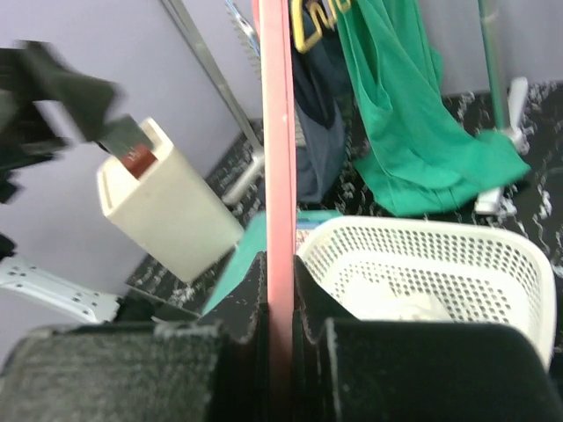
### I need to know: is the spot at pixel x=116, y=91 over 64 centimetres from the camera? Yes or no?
no

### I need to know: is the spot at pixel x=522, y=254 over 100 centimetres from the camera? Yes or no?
no

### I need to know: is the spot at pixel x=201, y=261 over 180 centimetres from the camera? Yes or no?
no

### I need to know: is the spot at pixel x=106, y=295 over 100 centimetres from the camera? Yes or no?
no

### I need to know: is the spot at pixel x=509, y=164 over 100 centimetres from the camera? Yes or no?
no

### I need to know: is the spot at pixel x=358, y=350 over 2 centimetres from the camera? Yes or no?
yes

